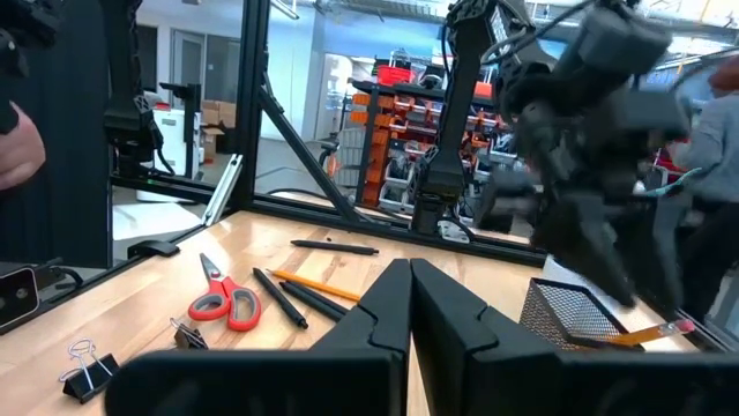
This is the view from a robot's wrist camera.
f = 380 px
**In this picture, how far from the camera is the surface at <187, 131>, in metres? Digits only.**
2.80

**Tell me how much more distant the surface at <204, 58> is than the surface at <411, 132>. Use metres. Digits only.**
1.46

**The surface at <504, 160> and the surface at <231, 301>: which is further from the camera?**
surface at <504, 160>

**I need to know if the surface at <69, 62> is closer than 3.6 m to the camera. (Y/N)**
Y

